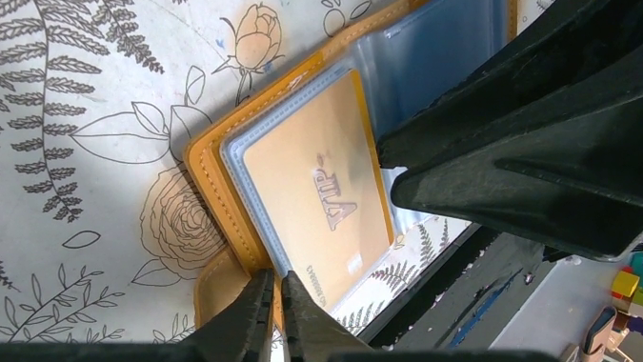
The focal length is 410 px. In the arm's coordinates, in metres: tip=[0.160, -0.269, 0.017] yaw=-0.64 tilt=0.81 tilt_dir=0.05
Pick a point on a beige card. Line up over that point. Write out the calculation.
Beige card: at (325, 198)
Spot straight below the gripper: (262, 270)
Offset right in the image ≈ 0.022 m
Offset up in the image ≈ 0.027 m
Image right, in the arm's axes = (cos(yaw), sin(yaw)) = (cos(-0.64), sin(-0.64)) = (0.802, -0.597)
Image up, in the arm's axes = (-sin(yaw), cos(yaw)) = (0.597, 0.802)
Move = offset right · image right + offset up · image up = 0.022 · (0.802, -0.597) + 0.027 · (0.597, 0.802) = (0.034, 0.009) m
New position = tip + move = (0.160, -0.269) + (0.034, 0.009) = (0.194, -0.260) m
Distance to move = √(0.034² + 0.009²) = 0.035 m
Already lined up (within 0.02 m)? 0.035 ≥ 0.02, so no
